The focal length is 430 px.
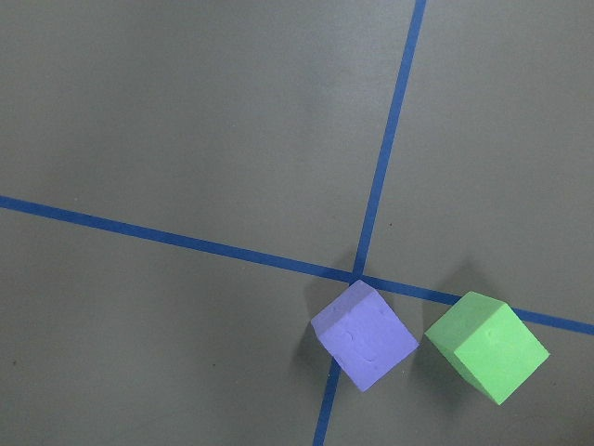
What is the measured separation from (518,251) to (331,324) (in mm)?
205

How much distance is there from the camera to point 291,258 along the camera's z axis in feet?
1.287

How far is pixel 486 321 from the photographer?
1.136 ft

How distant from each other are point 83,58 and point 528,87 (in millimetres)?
412

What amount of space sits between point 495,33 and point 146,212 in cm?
36.6

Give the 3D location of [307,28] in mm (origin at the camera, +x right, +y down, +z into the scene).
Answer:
(9, -176, 392)

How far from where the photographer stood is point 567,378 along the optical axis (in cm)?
41.7

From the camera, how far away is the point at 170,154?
0.382 metres

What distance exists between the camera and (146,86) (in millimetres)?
379

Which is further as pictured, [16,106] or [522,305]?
[522,305]

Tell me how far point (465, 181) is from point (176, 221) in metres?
0.271

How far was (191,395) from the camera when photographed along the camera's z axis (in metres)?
0.386

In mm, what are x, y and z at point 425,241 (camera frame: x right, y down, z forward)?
(121, 19, 404)

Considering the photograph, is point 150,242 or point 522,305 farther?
point 522,305

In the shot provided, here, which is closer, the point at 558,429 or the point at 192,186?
the point at 192,186

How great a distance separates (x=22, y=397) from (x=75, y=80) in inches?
11.07

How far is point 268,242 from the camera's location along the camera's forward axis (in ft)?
1.280

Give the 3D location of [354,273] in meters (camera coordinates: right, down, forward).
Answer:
(0.053, 0.048, 0.398)

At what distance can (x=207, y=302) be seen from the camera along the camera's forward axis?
1.266ft

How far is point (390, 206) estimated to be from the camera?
1.314 feet

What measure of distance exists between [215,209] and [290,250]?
0.077 metres
